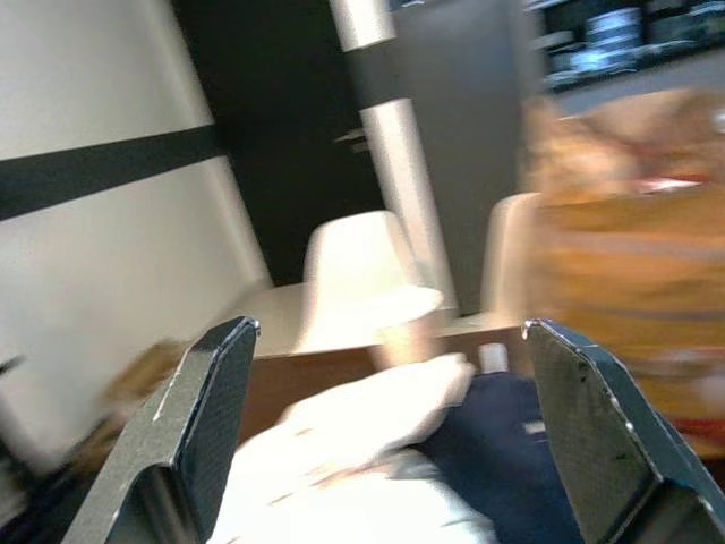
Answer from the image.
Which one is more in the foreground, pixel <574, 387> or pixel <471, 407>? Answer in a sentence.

Between pixel <574, 387> and pixel <471, 407>, the one that comes first in depth is pixel <574, 387>.

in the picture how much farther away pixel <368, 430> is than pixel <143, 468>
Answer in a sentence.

The difference in camera distance, pixel <368, 430> minus pixel <143, 468>, is 21.6 centimetres.

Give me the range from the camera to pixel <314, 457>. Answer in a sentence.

From where the picture was taken, pixel <314, 457> is about 26.5 centimetres away.

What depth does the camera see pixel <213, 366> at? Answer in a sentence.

The depth of pixel <213, 366> is 8.3 centimetres.

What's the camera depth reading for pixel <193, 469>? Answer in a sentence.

The camera is separated from pixel <193, 469> by 7.2 centimetres.

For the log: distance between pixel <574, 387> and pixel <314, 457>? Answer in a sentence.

distance from pixel <574, 387> to pixel <314, 457> is roughly 20.6 centimetres

